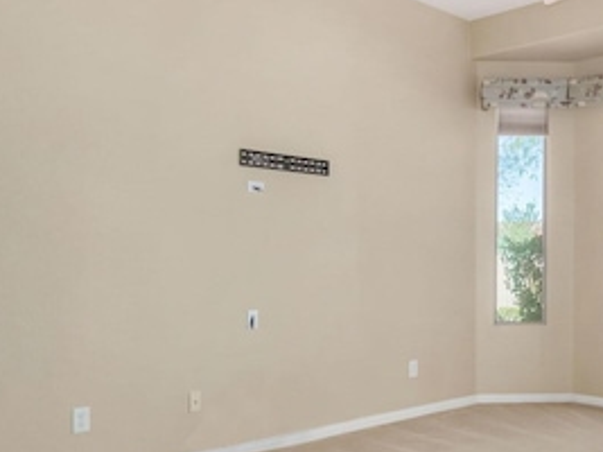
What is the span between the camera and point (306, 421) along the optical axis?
447cm

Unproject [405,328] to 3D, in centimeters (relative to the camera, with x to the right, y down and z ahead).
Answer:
(77, 76, 503)

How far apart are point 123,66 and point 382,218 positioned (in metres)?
1.99

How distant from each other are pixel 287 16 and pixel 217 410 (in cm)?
243

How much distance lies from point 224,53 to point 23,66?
110cm

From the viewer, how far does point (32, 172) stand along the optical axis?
3564mm

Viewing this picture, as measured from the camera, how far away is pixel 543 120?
18.1ft

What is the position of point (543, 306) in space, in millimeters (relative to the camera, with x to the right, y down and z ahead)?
(1980, 656, 5438)

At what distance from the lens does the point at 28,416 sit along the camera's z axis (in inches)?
138

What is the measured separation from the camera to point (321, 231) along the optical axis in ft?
15.1

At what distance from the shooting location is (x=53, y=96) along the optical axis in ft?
11.9

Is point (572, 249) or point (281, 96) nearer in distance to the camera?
point (281, 96)

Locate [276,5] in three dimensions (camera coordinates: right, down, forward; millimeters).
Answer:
(-123, -1343, 4450)

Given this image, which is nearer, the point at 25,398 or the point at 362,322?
the point at 25,398

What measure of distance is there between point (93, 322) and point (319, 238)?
151 cm

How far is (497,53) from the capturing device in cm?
540

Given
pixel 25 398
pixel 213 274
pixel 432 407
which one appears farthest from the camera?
pixel 432 407

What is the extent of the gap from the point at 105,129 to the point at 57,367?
3.93 ft

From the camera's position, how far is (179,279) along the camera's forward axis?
3996 mm

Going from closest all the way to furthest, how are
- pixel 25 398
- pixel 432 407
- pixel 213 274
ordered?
pixel 25 398 < pixel 213 274 < pixel 432 407

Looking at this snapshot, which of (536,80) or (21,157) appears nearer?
(21,157)

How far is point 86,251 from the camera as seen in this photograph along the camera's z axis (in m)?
3.70

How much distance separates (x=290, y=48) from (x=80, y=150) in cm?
149
